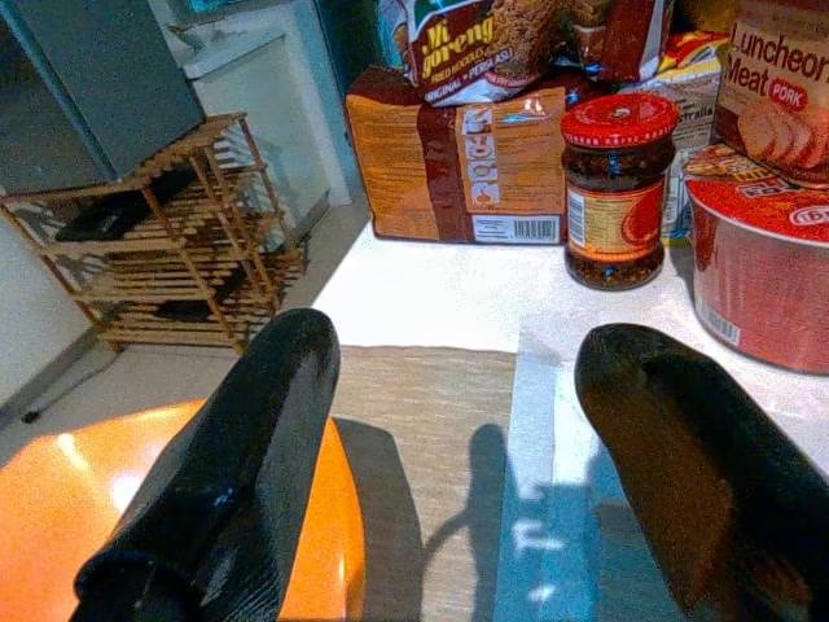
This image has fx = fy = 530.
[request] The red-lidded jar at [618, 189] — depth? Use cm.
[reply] 28.3 centimetres or so.
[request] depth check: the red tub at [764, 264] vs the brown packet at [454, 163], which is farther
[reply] The more distant is the brown packet.
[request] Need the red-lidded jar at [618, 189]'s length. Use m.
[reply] around 0.111 metres
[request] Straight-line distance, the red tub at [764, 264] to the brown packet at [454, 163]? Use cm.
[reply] It comes to 19.7 centimetres.
